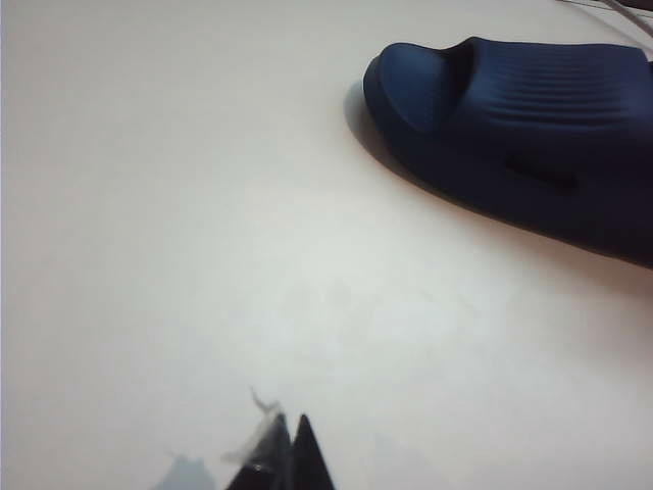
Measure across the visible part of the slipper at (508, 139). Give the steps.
True size ~ 10.4 cm
Edge pixels: (505, 222), (513, 42)
Size in pixels = sqrt((513 - 505)**2 + (222 - 42)**2) = 180 px
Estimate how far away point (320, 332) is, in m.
0.192
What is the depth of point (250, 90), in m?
0.293
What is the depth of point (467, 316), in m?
0.211
